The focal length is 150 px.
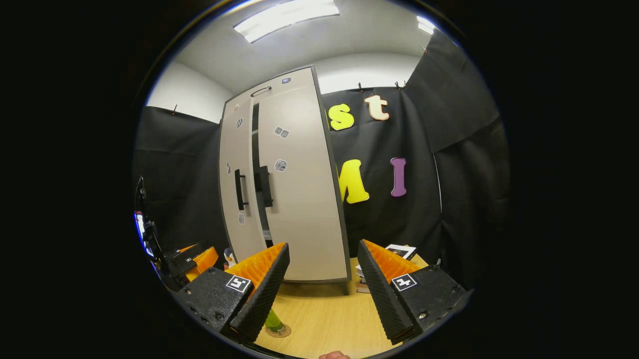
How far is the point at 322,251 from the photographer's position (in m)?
0.440

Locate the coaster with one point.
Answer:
(286, 330)

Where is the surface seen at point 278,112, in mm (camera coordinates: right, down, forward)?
(-155, -332, 473)

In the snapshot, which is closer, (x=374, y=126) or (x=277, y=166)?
(x=277, y=166)

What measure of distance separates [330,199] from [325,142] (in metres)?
0.197

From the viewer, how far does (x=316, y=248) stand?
443 millimetres

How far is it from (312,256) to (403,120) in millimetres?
1158

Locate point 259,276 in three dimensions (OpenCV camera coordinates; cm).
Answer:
(-4.3, 6.9, 8.3)

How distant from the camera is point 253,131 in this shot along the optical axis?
494 millimetres

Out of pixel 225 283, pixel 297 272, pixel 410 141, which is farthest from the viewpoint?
pixel 410 141

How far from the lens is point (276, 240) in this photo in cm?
46.7

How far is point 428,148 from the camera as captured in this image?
0.843 metres

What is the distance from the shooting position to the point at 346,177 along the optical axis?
37.72 inches

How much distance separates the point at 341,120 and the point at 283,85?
55.5 centimetres

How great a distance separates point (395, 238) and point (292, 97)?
1.118 meters

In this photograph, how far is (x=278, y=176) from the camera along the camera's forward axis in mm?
465

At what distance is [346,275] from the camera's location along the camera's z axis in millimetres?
427

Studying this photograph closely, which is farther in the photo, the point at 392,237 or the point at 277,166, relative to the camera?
the point at 392,237
